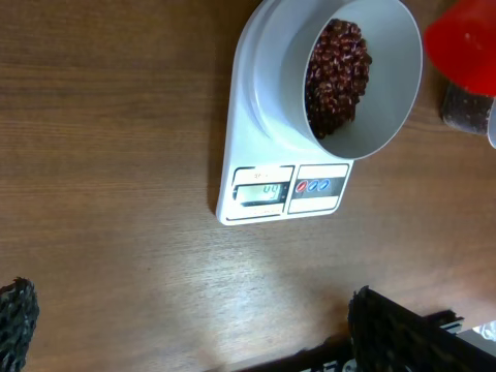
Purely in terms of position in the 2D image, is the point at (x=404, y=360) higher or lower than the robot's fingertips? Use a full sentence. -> In the 2D image, the point at (x=404, y=360) appears lower than the robot's fingertips.
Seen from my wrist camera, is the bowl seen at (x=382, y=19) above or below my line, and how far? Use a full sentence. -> The tool-frame vertical offset from the gripper line to the bowl seen at (x=382, y=19) comes out to 7.5 centimetres up.
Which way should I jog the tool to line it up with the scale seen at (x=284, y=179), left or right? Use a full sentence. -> For alignment with the scale, the direction of travel is right.
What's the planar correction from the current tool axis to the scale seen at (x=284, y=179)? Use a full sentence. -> Move the gripper 8.5 centimetres to the right and 6.7 centimetres down.
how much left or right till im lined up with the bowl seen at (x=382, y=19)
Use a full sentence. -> Relative to the jaws, the side-to-side position of the bowl seen at (x=382, y=19) is 14.4 centimetres to the right.
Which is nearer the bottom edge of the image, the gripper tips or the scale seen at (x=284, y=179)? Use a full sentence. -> The gripper tips are nearer the bottom of the image than the scale seen at (x=284, y=179).
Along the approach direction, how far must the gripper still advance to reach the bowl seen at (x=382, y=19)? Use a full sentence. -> For the fingertips to be even with the bowl seen at (x=382, y=19), the arm must advance 22.0 centimetres.
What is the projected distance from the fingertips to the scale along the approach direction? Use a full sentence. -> In the pointing direction, the distance still to close between the jaws and the scale is 23.0 centimetres.
